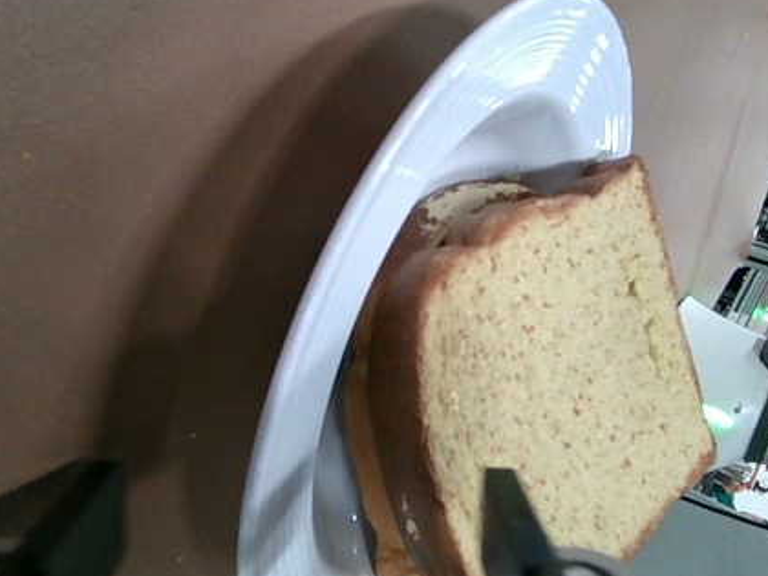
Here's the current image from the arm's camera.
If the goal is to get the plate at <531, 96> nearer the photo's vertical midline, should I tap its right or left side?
right
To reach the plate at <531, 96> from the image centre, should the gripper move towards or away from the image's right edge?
towards
